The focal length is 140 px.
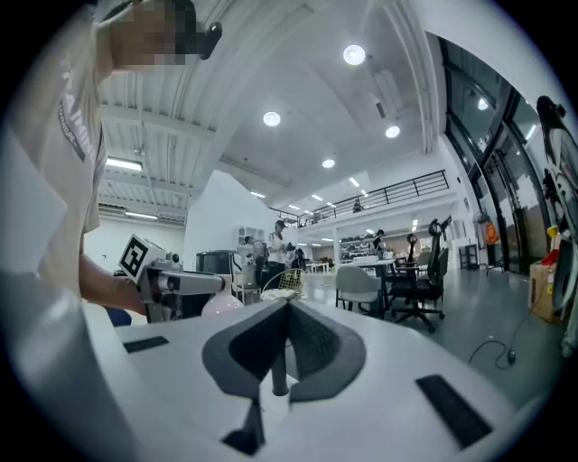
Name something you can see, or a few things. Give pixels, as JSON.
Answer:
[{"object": "bottle", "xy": [221, 308]}]

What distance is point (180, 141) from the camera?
5.083 ft

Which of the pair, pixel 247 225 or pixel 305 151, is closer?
pixel 247 225

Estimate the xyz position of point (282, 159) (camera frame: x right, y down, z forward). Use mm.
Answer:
(-411, -3493, 6042)

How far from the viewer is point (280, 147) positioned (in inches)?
211.08

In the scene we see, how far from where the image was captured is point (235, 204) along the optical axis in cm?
409.4

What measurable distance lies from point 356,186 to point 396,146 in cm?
292.0

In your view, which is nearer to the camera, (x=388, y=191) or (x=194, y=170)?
(x=194, y=170)

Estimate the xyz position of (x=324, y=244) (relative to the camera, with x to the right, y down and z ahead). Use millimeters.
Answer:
(1982, 734, 7861)

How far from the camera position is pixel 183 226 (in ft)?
15.66

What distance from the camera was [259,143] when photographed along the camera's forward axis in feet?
16.57

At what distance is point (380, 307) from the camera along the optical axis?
1.29m

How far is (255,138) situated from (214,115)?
13.721 ft

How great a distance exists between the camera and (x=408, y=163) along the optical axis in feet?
14.54

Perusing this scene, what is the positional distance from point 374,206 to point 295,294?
583.2 cm

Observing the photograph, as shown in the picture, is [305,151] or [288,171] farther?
[288,171]

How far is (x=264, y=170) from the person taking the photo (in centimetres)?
674.7

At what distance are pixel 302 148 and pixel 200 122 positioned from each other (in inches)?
193.33
